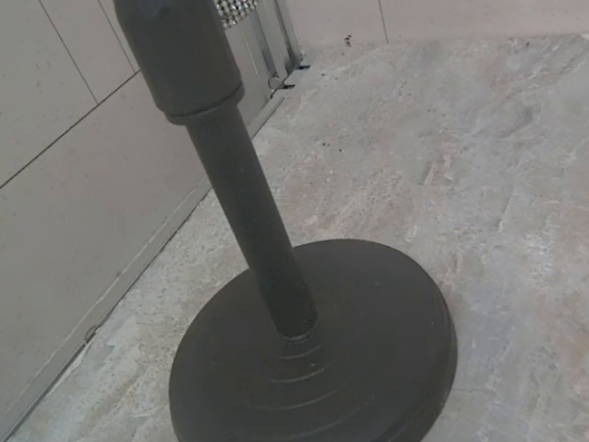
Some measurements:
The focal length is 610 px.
Could you check which is nearer to the camera, pixel column 413, row 249 or the microphone stand at pixel column 312, row 379?
A: pixel column 413, row 249
B: the microphone stand at pixel column 312, row 379
B: the microphone stand at pixel column 312, row 379
Depth to pixel column 513, row 412, please.
A: 4.1 centimetres
B: 9.0 centimetres
C: 19.7 centimetres
D: 1.9 centimetres
C: 19.7 centimetres
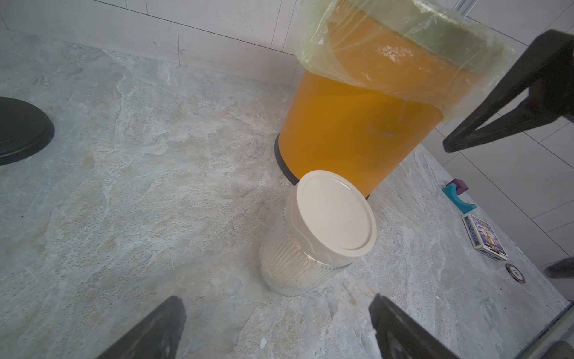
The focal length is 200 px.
Could you check which is nearer to the camera, pixel column 225, row 102 or the orange bin at pixel column 357, row 124?
A: the orange bin at pixel column 357, row 124
B: pixel column 225, row 102
A: the orange bin at pixel column 357, row 124
Depth to pixel column 241, row 321, please.
A: 21.7 centimetres
B: 38.9 centimetres
A: 21.7 centimetres
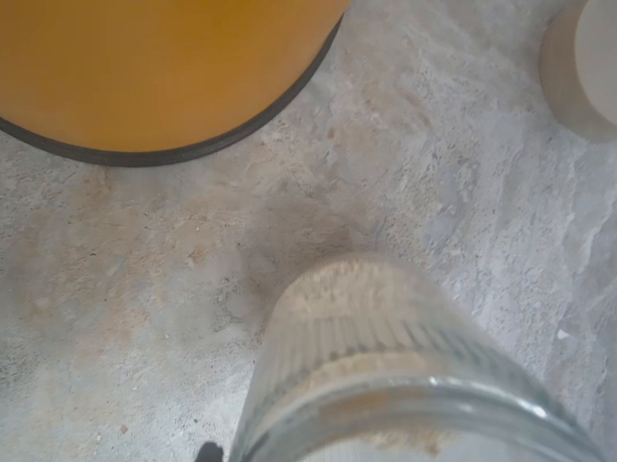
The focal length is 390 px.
Could you check which is nearer to the camera, pixel column 534, row 92 or pixel column 125, row 217?
A: pixel column 125, row 217
B: pixel column 534, row 92
A: pixel column 125, row 217
Depth to pixel column 129, row 98, please.
A: 5.5 centimetres
B: 11.6 centimetres
C: 2.6 centimetres
D: 24.5 centimetres
B: 11.6 centimetres
